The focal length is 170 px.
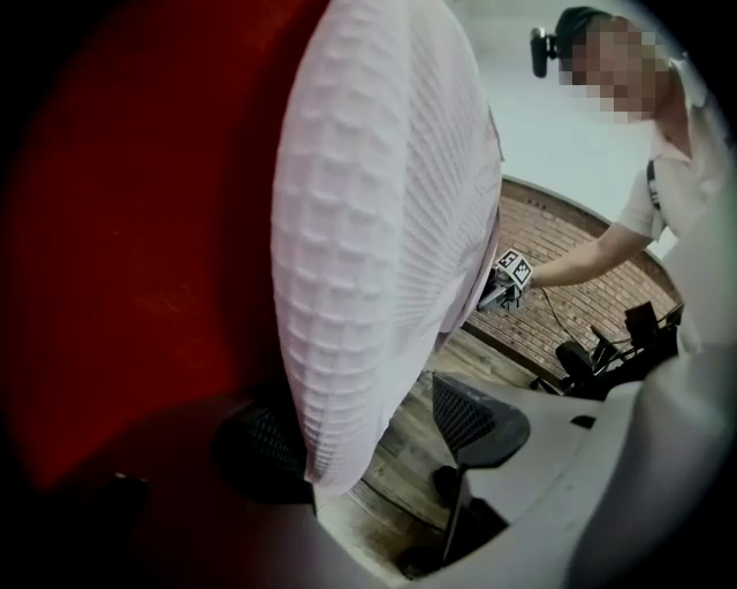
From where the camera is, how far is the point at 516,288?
1.271 ft

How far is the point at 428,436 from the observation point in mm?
582

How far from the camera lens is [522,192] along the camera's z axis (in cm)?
109.2

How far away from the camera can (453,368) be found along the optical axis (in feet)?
3.439

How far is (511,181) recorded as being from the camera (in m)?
1.118

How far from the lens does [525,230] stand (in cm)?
113.8

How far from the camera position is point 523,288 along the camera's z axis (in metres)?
0.394

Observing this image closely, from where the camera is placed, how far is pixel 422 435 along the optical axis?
0.586 metres
